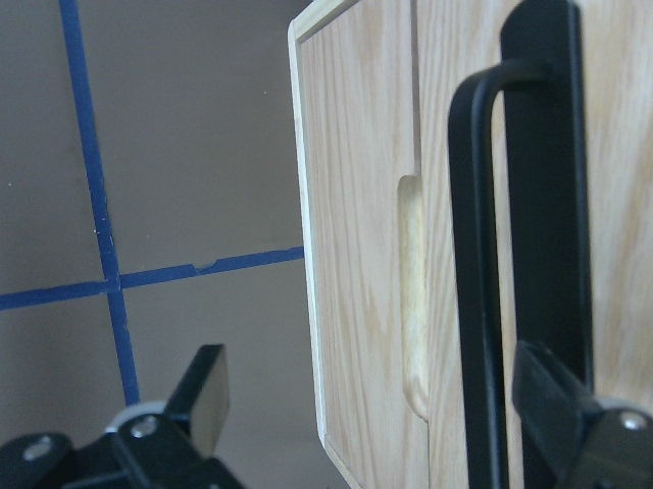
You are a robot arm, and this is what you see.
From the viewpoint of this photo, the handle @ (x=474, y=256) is 0.14 m away.
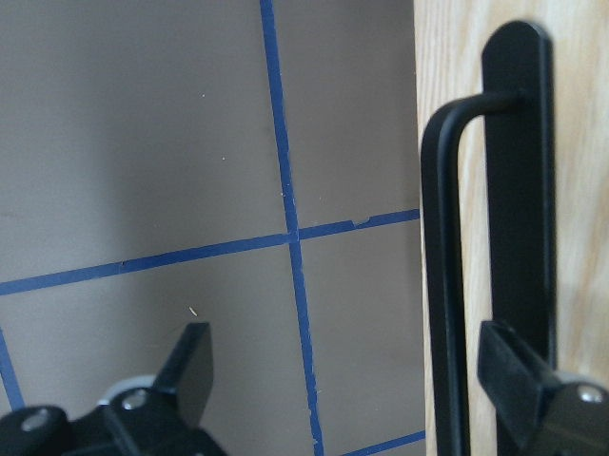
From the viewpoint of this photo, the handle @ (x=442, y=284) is 0.14 m away.
